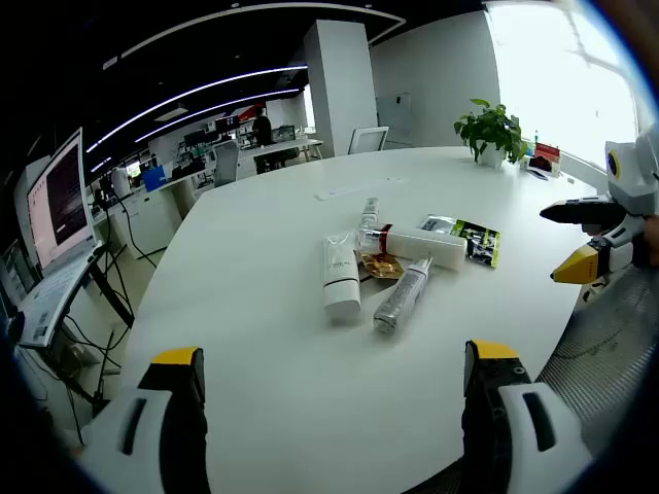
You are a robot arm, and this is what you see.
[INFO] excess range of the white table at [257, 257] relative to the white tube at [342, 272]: 0.106 m
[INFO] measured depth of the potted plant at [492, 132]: 0.673 m
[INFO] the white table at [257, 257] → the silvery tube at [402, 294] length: 0.257 m
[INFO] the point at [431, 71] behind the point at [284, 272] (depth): 1.701 m
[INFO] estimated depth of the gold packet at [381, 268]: 0.293 m
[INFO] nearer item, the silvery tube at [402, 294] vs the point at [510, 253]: the silvery tube at [402, 294]
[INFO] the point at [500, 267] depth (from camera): 0.263 m
